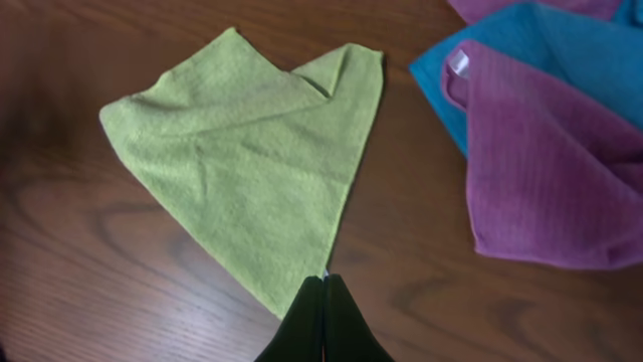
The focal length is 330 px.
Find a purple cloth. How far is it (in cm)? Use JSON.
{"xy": [555, 172], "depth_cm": 28.8}
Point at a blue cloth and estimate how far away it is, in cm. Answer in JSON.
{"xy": [586, 49], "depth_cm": 30.2}
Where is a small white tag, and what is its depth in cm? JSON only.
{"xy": [458, 63], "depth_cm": 32.4}
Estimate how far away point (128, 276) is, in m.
0.337
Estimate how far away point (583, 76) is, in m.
0.300
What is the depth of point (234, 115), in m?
0.351
